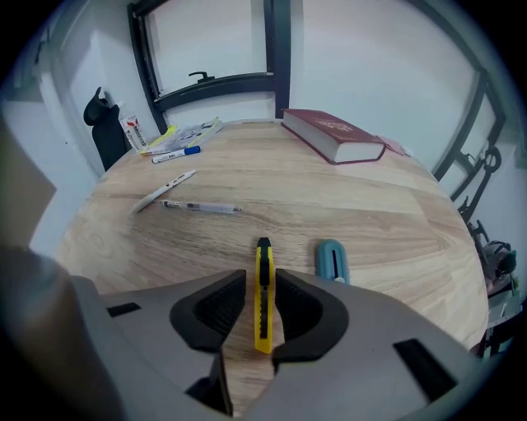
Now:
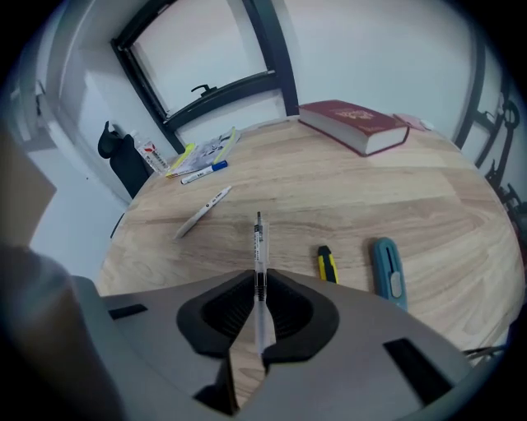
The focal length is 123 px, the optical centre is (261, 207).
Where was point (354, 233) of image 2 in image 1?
[301, 232]
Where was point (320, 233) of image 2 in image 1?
[266, 226]
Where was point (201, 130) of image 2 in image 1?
[189, 116]
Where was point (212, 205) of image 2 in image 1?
[172, 186]
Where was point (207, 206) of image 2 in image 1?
[167, 186]
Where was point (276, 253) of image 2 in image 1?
[217, 239]
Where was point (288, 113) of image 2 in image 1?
[276, 116]
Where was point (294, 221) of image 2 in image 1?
[243, 211]
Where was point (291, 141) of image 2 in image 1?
[266, 140]
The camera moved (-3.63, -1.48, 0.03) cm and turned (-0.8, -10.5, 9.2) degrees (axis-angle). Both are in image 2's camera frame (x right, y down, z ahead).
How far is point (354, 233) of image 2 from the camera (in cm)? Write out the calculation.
Same point in image 1: (301, 232)
Lens distortion: too large to triangulate
Depth by eye ≈ 12.6 cm
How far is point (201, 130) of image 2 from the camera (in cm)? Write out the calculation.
Same point in image 1: (189, 116)
Lens distortion: too large to triangulate
Depth by eye ≈ 80.4 cm
